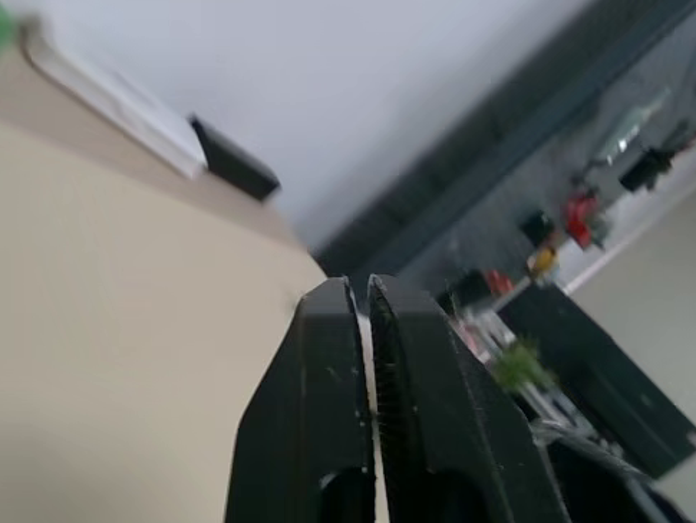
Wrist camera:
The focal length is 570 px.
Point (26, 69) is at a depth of 45.0cm.
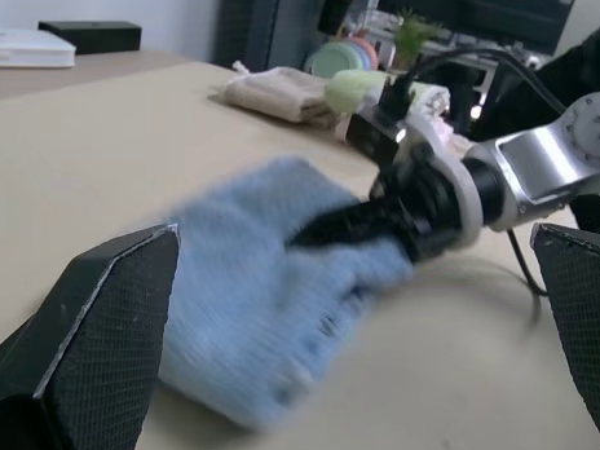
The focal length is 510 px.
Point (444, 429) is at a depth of 24.0cm.
